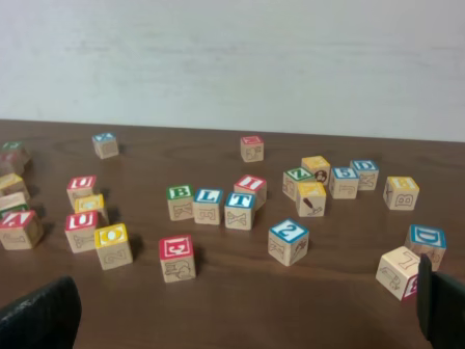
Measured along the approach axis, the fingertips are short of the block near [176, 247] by 189 mm.
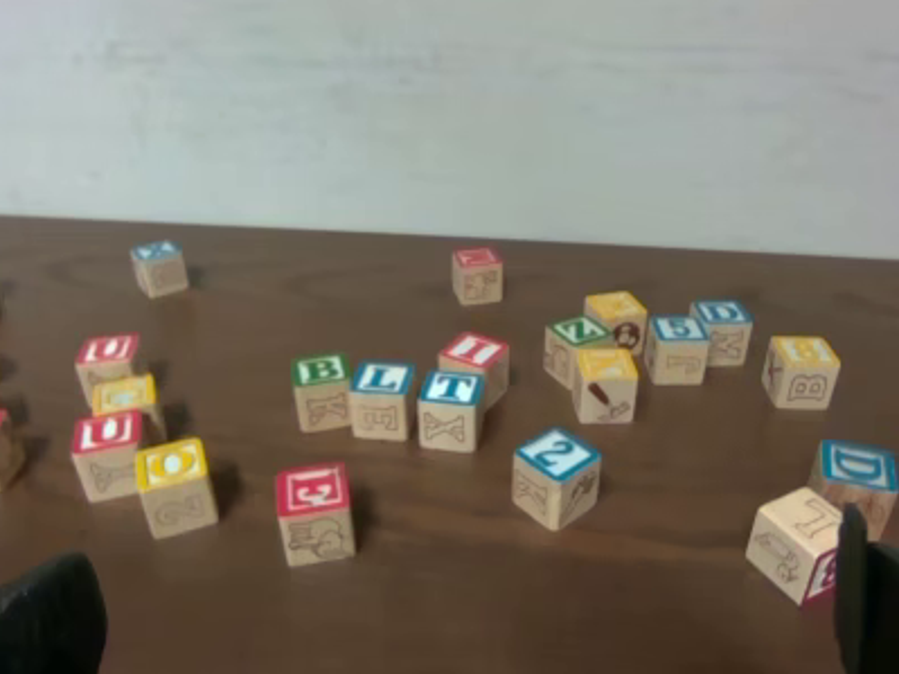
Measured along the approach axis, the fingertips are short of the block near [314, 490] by 189 mm.
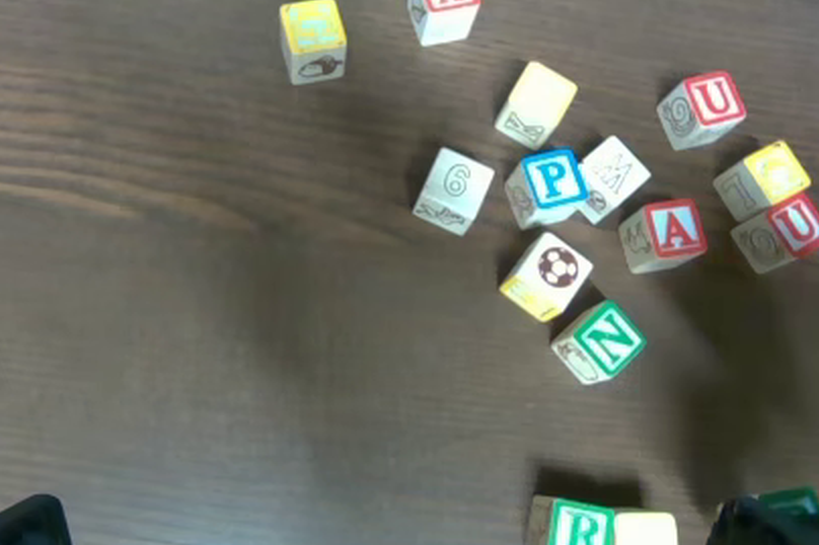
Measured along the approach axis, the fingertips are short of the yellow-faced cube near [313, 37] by 295 mm.
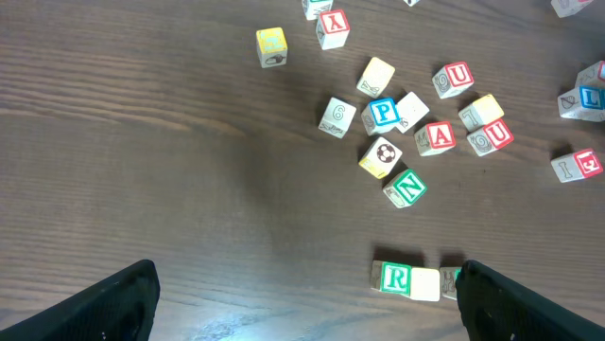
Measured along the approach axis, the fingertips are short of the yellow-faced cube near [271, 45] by 295 mm.
